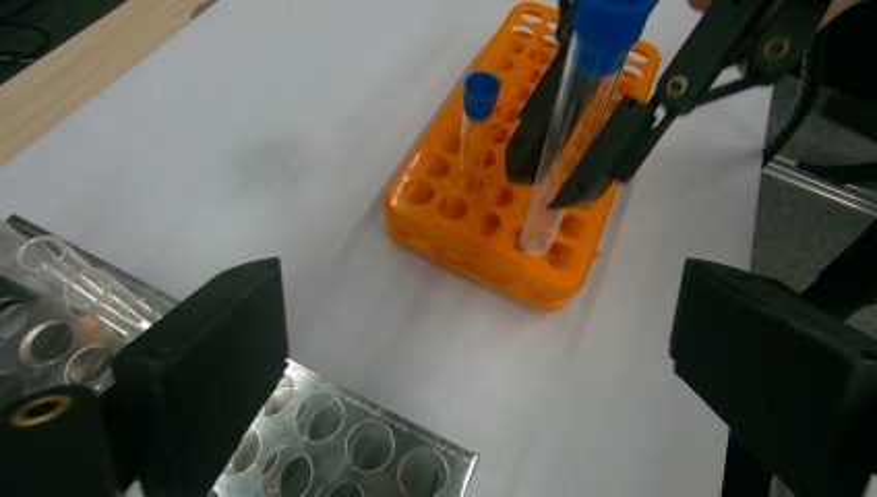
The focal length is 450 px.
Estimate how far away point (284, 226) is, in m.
0.305
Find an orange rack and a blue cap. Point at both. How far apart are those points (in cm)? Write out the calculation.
Orange rack: pixel (464, 232), depth ≈ 25.6 cm
Blue cap: pixel (482, 83), depth ≈ 19.8 cm
Offset in the image plane ≈ 6.4 cm
Depth offset = 25.6 - 19.8 = 5.8 cm
Straight-line distance = sqrt(offset in the image plane^2 + depth offset^2) = sqrt(6.4^2 + 5.8^2) = 8.6 cm
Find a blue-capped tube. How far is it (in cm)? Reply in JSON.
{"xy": [611, 19], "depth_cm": 9.5}
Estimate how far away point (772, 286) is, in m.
0.077
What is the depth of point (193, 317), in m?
0.069
